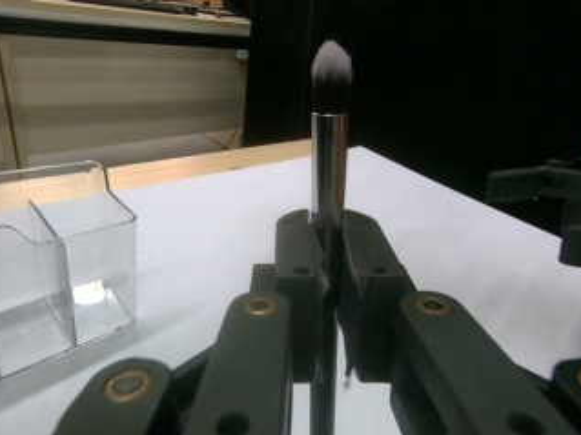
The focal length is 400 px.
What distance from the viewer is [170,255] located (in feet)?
1.15

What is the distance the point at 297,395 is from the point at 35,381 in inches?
6.11

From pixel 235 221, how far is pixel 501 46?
3.220 feet

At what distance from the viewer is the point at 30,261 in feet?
0.66

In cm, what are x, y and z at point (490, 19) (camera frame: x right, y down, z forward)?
(53.5, -53.0, 105.3)

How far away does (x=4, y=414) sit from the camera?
20.7 cm

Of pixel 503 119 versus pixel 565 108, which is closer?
pixel 565 108

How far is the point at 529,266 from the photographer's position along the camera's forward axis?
0.45m

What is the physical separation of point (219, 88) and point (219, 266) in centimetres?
162.2

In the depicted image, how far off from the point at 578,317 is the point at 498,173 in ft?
0.62

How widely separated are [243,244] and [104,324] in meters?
0.16

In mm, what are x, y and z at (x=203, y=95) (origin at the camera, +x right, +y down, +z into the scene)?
(-392, -548, 1769)

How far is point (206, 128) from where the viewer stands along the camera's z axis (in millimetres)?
1871

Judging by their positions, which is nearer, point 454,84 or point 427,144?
point 454,84

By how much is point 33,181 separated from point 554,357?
0.41 metres

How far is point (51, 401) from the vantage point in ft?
0.71

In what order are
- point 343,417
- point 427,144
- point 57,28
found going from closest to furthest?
point 343,417 → point 57,28 → point 427,144

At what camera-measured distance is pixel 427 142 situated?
4.119 feet

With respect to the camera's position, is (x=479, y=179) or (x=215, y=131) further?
(x=215, y=131)

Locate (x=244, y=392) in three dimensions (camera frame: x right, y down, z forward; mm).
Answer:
(-6, 22, 50)

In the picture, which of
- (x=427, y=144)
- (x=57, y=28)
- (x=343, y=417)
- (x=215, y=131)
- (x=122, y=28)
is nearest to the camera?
(x=343, y=417)

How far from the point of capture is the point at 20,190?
0.776ft

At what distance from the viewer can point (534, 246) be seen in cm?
49.4
